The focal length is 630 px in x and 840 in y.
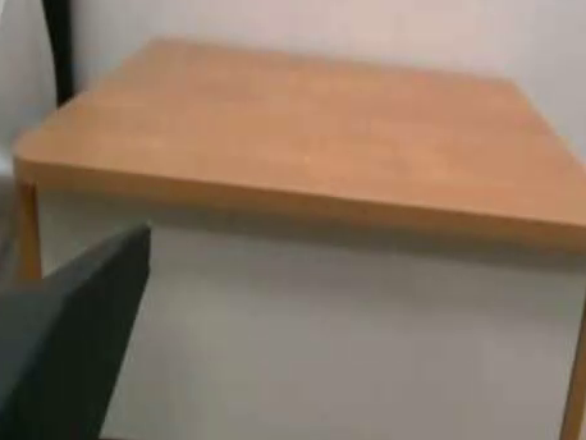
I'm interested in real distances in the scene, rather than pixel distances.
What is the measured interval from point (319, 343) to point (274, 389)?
41 mm

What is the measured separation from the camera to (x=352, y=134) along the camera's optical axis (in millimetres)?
465

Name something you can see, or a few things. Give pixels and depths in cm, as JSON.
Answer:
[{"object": "desk", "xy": [312, 137], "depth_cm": 45.5}]

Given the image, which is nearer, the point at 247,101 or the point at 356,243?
the point at 356,243

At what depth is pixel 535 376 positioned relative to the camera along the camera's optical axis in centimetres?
41.0

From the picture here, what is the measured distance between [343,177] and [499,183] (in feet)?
0.336

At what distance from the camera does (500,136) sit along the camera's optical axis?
0.487 meters

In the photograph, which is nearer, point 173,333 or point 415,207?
point 415,207

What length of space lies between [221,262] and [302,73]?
24.9 centimetres

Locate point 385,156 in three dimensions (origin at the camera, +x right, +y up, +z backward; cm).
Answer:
(6.5, 3.3, -43.1)

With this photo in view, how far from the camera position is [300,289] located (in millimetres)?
408

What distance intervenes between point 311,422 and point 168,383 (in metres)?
0.100

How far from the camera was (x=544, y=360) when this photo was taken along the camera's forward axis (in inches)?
15.98

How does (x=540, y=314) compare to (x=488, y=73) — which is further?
(x=488, y=73)

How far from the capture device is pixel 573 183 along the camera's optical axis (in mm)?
407

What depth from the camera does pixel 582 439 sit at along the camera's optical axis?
2.602 ft

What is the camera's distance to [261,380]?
0.430 metres

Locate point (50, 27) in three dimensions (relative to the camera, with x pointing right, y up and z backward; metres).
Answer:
(-0.252, 0.152, -0.685)
